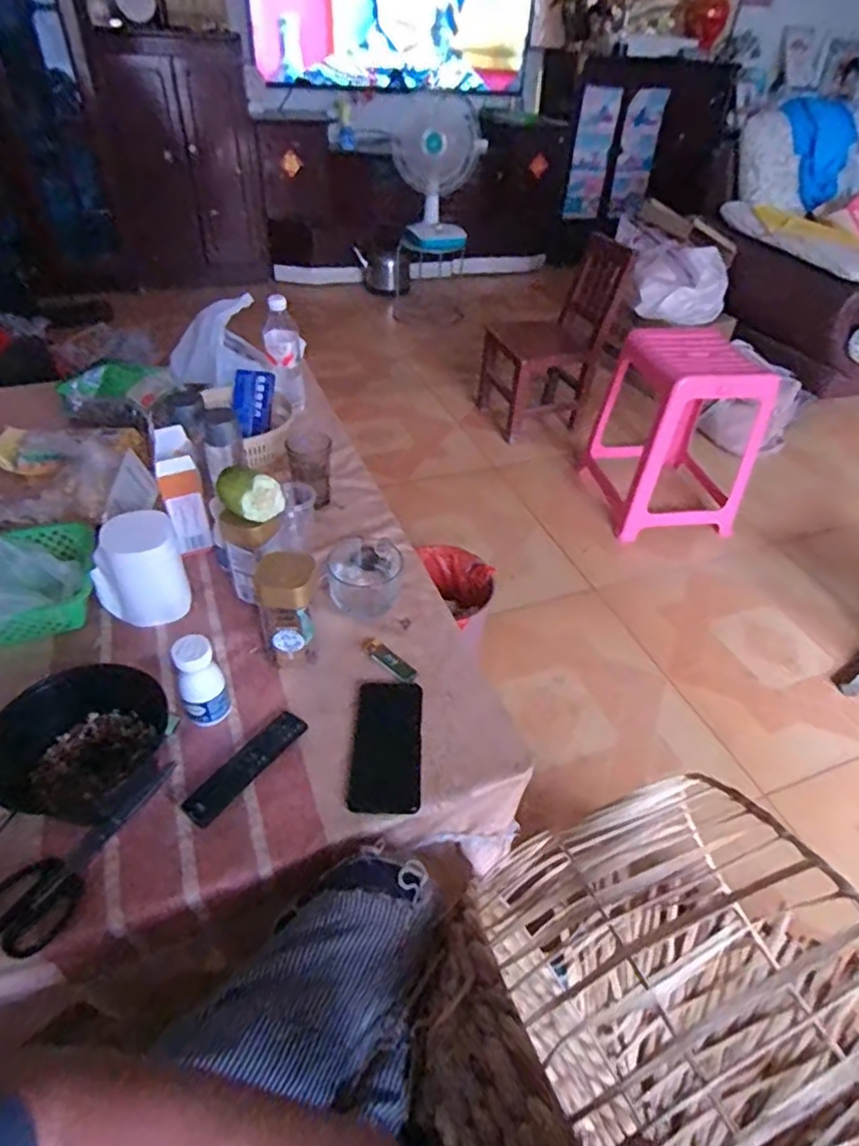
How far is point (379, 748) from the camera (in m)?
0.700
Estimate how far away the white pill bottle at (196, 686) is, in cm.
68.6
